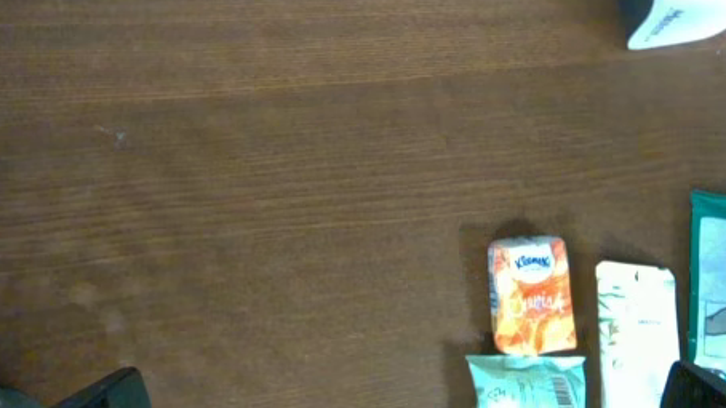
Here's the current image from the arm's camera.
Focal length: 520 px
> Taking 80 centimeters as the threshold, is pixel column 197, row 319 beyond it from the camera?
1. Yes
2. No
2.
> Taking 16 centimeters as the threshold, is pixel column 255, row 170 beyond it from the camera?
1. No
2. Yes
2.
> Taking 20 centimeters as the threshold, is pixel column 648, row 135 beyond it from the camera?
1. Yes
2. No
1.
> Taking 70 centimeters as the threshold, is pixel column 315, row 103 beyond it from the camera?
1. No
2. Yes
1.
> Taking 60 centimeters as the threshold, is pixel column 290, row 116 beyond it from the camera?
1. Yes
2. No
2.
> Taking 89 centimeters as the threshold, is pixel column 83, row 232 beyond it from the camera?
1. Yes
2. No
2.
